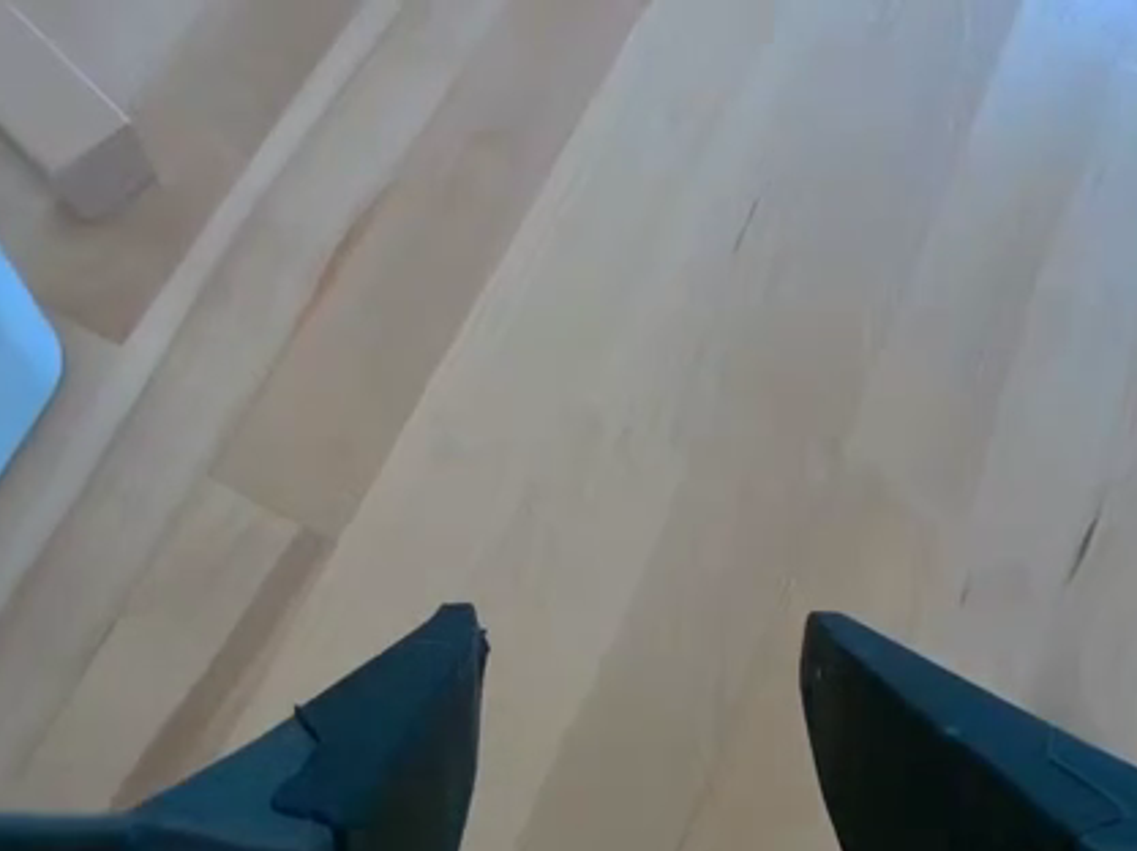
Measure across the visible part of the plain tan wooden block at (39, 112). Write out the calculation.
True span ≈ 3.1 cm
Edge pixels: (10, 138), (84, 74)
Span in pixels = sqrt((84 - 10)^2 + (138 - 74)^2) = 98 px
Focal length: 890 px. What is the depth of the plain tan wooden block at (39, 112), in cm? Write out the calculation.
Depth = focal length * true span / span in pixels = 890 * 3.1 / 98 = 28.2 cm
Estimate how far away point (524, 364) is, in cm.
30.9
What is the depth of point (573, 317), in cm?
31.6
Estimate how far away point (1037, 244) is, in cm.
35.3
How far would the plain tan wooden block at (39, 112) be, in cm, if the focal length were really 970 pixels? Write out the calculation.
Depth = focal length * true span / span in pixels = 970 * 3.1 / 98 = 30.7 cm
